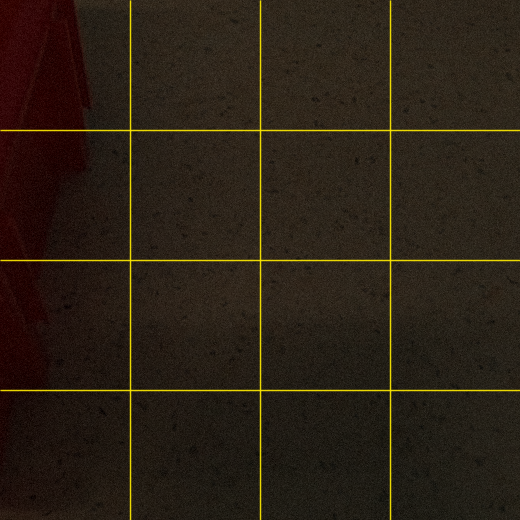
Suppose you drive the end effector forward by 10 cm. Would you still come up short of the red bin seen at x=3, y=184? No.
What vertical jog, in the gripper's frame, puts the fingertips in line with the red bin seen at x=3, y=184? To line the gripper up with the red bin seen at x=3, y=184 in its own frame, it must move 2.5 cm up.
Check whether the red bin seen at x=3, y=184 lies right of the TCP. No.
